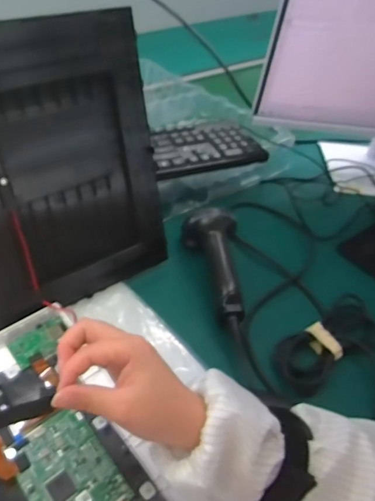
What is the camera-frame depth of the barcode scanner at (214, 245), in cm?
50.9
